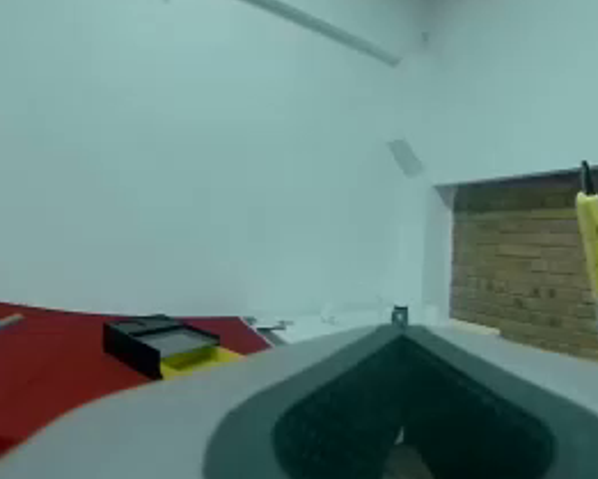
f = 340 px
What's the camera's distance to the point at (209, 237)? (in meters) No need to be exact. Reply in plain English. It's about 1.4 metres away.
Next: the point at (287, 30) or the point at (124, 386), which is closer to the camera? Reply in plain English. Going with the point at (124, 386).
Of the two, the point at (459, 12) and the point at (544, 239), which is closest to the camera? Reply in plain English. It looks like the point at (544, 239) is nearer.
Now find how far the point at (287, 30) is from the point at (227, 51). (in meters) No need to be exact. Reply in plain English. About 0.3 metres.
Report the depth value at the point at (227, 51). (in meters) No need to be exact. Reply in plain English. Depth: 1.4 metres.
